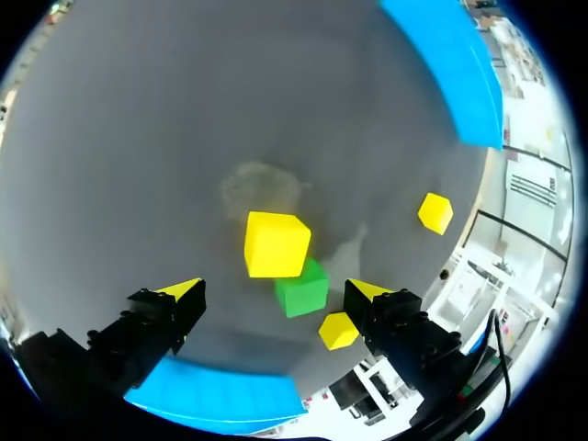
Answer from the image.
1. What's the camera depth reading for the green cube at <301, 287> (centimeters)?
About 10.7 cm.
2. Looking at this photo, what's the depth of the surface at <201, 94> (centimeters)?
Estimated at 8.8 cm.
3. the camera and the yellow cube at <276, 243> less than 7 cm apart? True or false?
False
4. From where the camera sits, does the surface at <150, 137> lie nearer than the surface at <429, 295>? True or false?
True
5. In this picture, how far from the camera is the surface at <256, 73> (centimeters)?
That's 9.1 cm.
